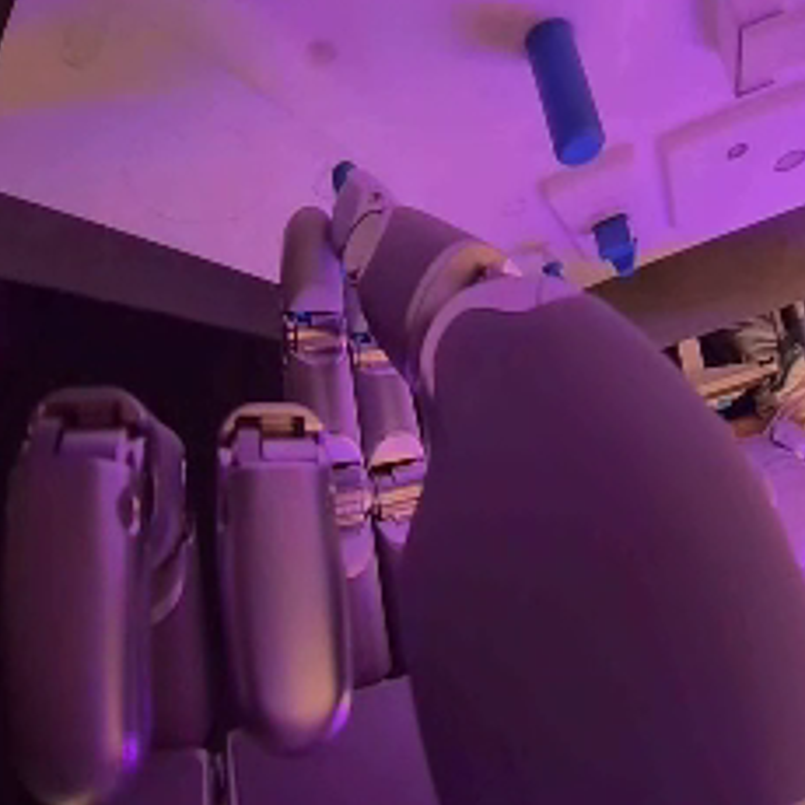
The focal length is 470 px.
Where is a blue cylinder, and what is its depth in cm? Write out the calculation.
Location: (575, 131)
Edges: (546, 24), (584, 162)
Size in pixels = √((584 − 546)² + (162 − 24)²) = 143 px
Real size ≈ 4.2 cm
Distance = focal length × real size / size in pixels = 470 × 4.2 / 143 = 13.8 cm
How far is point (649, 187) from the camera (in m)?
0.257
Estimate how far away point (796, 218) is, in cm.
34.6
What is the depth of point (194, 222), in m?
0.204
